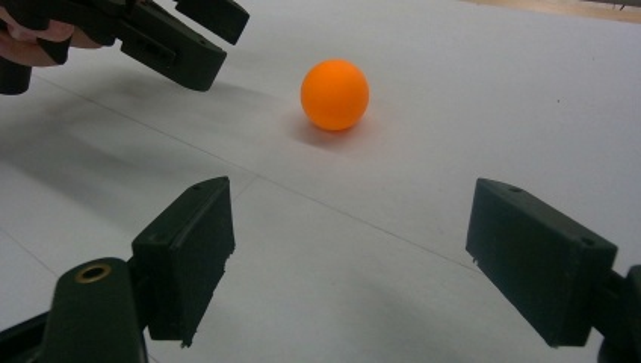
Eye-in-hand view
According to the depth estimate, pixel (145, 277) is 6 cm from the camera.
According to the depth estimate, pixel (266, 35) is 30 cm from the camera.
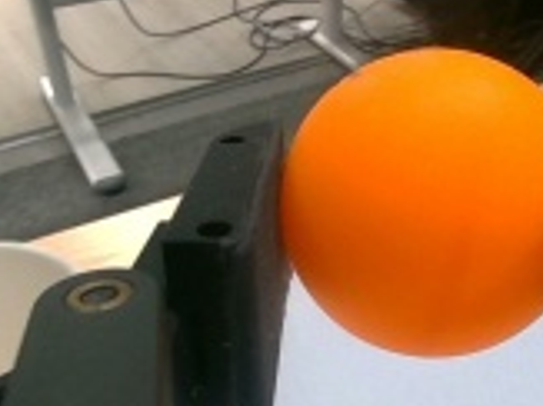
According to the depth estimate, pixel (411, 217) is 9 cm from the camera.
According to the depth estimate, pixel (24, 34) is 231 cm from the camera.
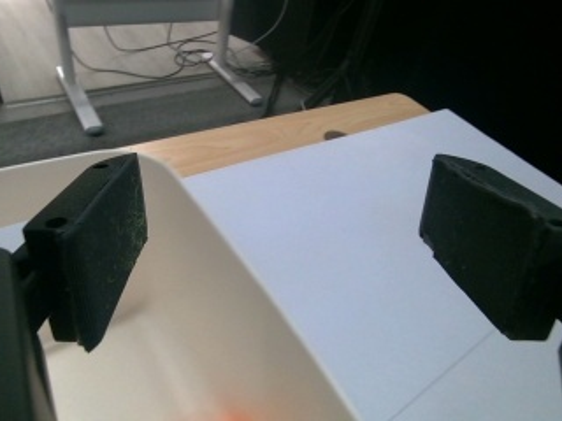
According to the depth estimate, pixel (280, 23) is 191 cm from the camera.
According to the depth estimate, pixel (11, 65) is 169 cm from the camera.
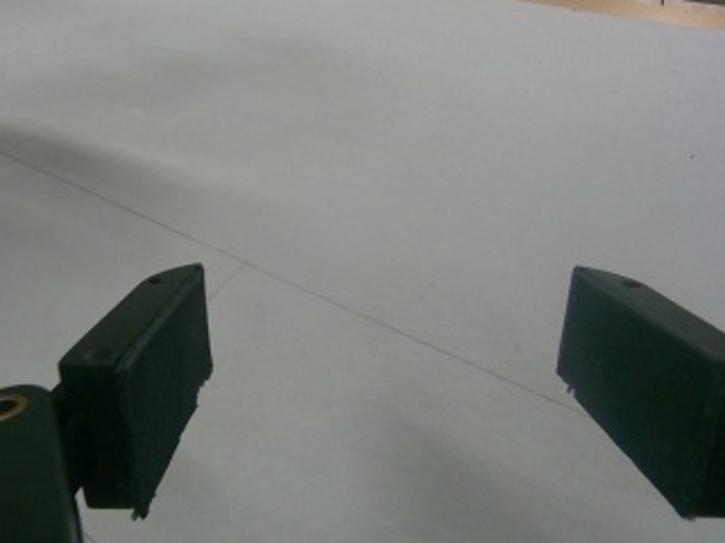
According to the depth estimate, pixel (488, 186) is 21 cm from the camera.
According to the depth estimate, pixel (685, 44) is 31 cm from the camera.
